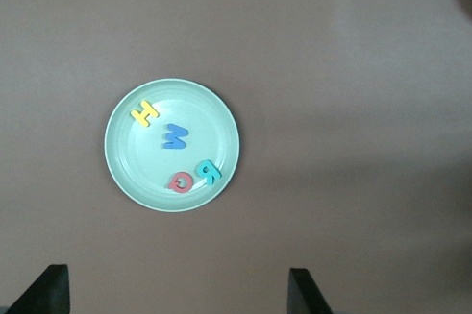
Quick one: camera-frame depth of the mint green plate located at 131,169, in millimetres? 565 millimetres
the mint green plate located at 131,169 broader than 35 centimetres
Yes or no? No
